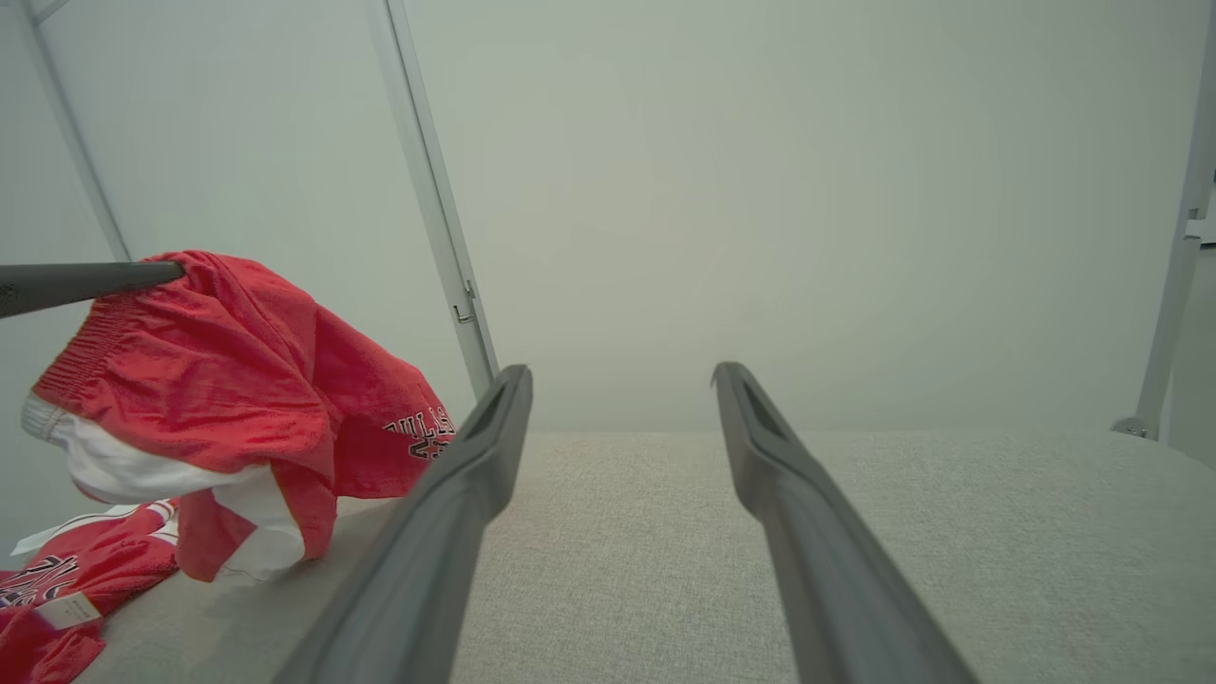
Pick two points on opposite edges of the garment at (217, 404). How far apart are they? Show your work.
True size ≈ 16.5 cm
Edge pixels: (93, 305), (336, 499)
Size in the image = √((336 − 93)² + (499 − 305)²) = 311 px
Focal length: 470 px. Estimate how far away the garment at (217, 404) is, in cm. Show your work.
Distance = focal length × true size / size in the image = 470 × 16.5 / 311 = 24.9 cm
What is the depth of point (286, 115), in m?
0.783
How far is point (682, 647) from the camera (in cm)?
24.1
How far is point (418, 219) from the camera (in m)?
0.777
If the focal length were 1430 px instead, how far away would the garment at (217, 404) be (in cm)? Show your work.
Distance = focal length × true size / size in the image = 1430 × 16.5 / 311 = 75.9 cm
